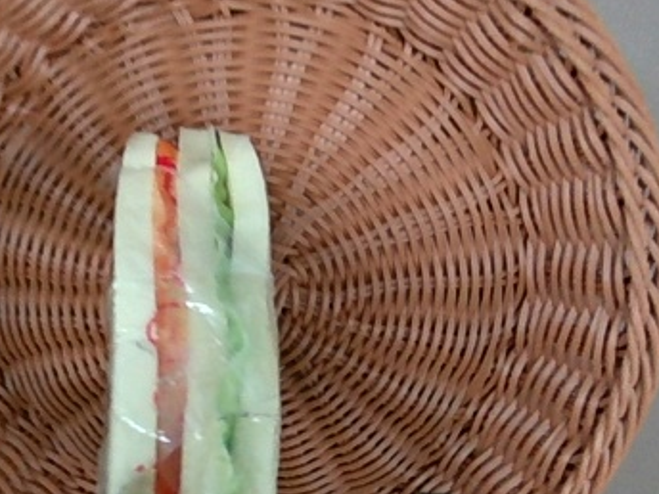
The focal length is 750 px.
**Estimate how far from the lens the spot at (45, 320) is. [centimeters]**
28.4 cm

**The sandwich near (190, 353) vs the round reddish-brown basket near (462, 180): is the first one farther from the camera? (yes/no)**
No

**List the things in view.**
A wrapped sandwich and a round woven basket

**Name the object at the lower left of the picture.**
A sandwich in clear wrap

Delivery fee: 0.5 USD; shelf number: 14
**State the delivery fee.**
0.5 USD

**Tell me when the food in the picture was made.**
Can't tell from the photo

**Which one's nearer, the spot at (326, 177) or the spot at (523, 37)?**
The spot at (523, 37)

